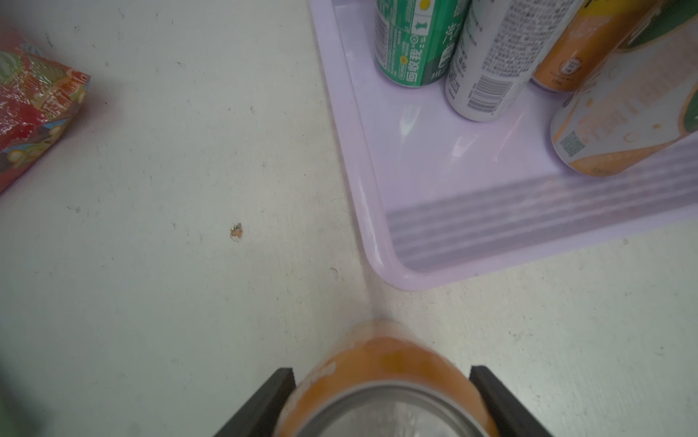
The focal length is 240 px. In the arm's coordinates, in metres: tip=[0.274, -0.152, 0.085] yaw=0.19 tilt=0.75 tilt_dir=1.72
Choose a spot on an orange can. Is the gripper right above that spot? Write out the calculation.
Orange can: at (604, 20)
Spot straight below the gripper: (367, 346)
Gap right in the image: about 0.150 m
Gap up in the image: about 0.188 m
Image right, in the arm's axes = (cos(yaw), sin(yaw)) = (cos(0.19), sin(0.19)) = (0.982, 0.189)
Image up, in the arm's axes = (-sin(yaw), cos(yaw)) = (-0.189, 0.982)
Move = gap right * image right + gap up * image up = 0.150 * (0.982, 0.189) + 0.188 * (-0.189, 0.982) = (0.112, 0.213) m
Goal = tip + move = (0.274, -0.152) + (0.112, 0.213) = (0.386, 0.061) m
Length of the move = sqrt(0.112^2 + 0.213^2) = 0.241 m
Lined up (within 0.02 m)? 0.241 >= 0.02, so no
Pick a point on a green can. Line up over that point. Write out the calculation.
Green can: at (418, 26)
Spot straight below the gripper: (367, 346)
Gap right in the image: about 0.033 m
Gap up in the image: about 0.185 m
Image right, in the arm's axes = (cos(yaw), sin(yaw)) = (cos(0.19), sin(0.19)) = (0.982, 0.189)
Image up, in the arm's axes = (-sin(yaw), cos(yaw)) = (-0.189, 0.982)
Move = gap right * image right + gap up * image up = 0.033 * (0.982, 0.189) + 0.185 * (-0.189, 0.982) = (-0.003, 0.188) m
Goal = tip + move = (0.274, -0.152) + (-0.003, 0.188) = (0.271, 0.036) m
Length of the move = sqrt((-0.003)^2 + 0.188^2) = 0.188 m
Lined up before the move (within 0.02 m)? 0.188 >= 0.02, so no
